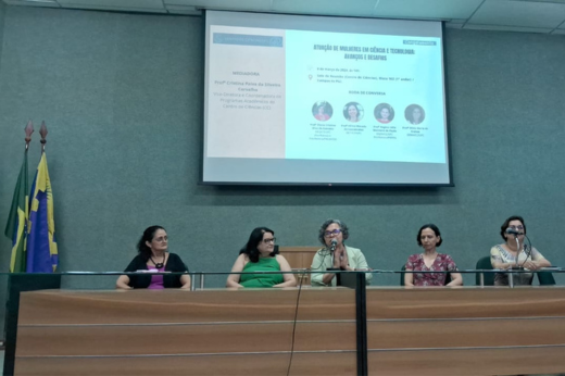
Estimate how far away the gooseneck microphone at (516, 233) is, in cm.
264.8
